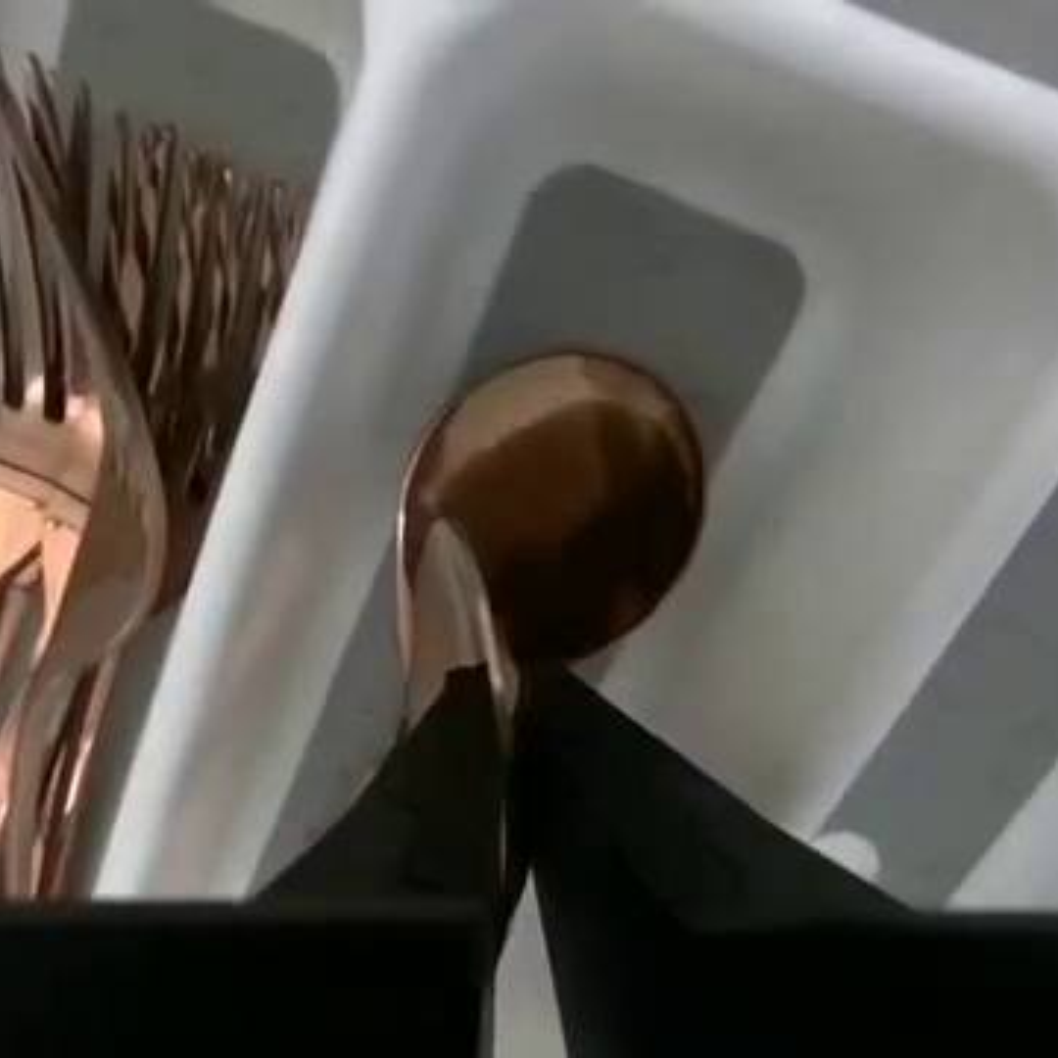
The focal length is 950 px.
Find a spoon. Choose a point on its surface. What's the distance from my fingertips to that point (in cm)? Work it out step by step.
Where the fingertips would meet: pixel (514, 694), depth ≈ 10.9 cm
Spoon: pixel (553, 465), depth ≈ 11.7 cm
Forward = object depth - fingertip depth = 11.7 - 10.9 = 0.8 cm
Right of the fingertips ≈ 0.6 cm
Down from the fingertips ≈ -2.7 cm
Straight-line distance = sqrt(forward^2 + right^2 + down^2) = sqrt(0.8^2 + 0.6^2 + (-2.7)^2) = 2.9 cm
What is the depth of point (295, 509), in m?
0.125
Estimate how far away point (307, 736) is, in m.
0.143
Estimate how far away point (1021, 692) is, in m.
0.125
